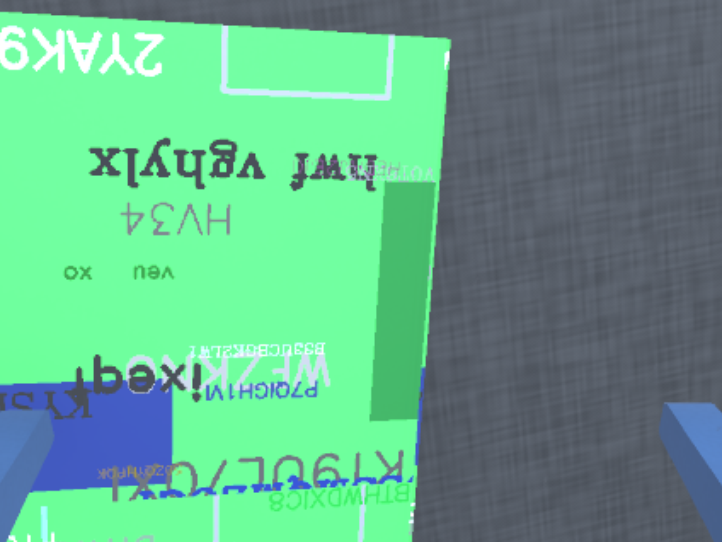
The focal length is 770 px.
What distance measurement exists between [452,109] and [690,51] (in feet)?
0.15

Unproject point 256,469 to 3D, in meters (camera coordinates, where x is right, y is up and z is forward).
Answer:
(-0.017, -0.033, 0.130)

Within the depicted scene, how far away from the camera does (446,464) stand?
0.504 ft

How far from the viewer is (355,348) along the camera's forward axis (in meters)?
0.13

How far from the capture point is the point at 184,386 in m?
0.12

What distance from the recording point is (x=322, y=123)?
0.385 ft

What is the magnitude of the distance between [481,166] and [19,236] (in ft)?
0.26

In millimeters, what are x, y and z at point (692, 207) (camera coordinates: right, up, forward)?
(64, 12, 152)

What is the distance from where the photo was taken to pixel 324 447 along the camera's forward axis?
131 mm

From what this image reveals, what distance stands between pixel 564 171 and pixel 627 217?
0.054ft

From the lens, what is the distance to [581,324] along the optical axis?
0.501ft

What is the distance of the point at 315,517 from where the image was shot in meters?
0.14

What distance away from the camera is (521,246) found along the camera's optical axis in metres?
0.14

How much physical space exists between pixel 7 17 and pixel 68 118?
1.5cm
